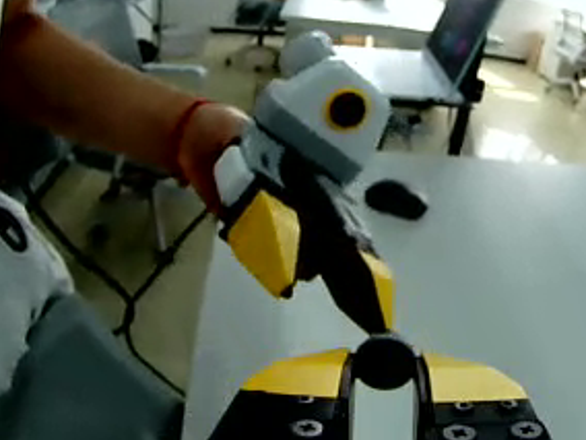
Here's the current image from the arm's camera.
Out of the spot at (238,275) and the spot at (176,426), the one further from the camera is the spot at (238,275).
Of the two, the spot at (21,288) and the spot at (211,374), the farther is the spot at (211,374).
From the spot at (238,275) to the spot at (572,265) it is 483 mm.
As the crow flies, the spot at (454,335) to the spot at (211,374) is 271 mm.
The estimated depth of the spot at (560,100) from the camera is 3511 mm.
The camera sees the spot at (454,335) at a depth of 472 mm.
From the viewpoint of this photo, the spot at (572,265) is 565 mm away.
